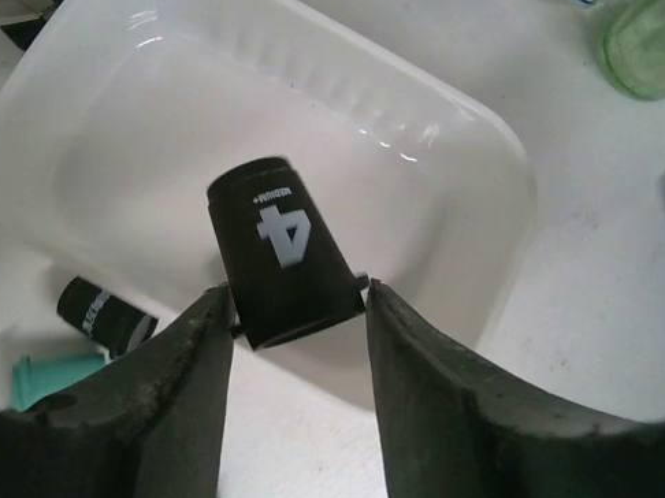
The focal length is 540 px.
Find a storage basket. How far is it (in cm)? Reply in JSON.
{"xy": [470, 137], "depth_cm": 27.9}
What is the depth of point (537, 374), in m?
0.311
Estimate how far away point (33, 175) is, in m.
0.267
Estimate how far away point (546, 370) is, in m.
0.312
